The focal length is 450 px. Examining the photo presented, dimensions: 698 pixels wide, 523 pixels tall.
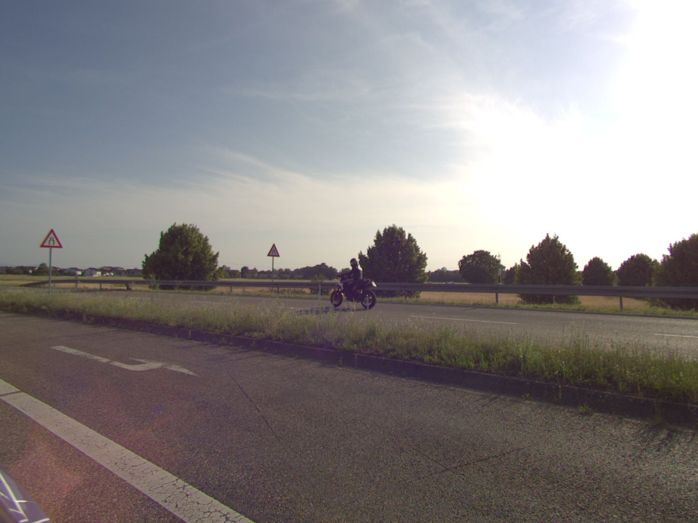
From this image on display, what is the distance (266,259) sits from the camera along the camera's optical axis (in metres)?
25.0

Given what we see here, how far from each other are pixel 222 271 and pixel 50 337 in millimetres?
28332

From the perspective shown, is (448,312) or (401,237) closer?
(448,312)

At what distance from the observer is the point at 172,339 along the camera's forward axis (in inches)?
381

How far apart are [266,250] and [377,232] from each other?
9.88 meters

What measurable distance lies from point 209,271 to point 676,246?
3835cm

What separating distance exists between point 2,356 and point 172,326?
317cm

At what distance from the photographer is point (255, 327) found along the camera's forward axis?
9.06 meters

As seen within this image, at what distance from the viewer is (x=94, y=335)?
35.3 ft

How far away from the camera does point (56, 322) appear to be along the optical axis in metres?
13.8

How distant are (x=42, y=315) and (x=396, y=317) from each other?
12000 millimetres

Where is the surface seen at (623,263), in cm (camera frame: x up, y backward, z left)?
(-34, -7689, -4795)

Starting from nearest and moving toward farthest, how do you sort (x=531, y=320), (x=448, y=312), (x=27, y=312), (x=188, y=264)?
(x=531, y=320) < (x=448, y=312) < (x=27, y=312) < (x=188, y=264)

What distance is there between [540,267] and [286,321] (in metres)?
27.3

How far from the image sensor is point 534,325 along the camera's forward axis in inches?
425

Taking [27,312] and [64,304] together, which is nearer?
[64,304]

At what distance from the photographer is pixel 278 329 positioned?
8676 mm

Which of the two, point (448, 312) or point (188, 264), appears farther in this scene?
point (188, 264)

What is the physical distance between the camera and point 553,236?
3215 cm

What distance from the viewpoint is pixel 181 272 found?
3531cm

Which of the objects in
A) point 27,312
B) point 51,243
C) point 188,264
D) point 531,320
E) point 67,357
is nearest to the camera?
point 67,357

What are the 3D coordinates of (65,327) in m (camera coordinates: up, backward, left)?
(-1.75, -12.17, 7.65)

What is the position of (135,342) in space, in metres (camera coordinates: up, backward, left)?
(-1.65, -9.41, 4.48)
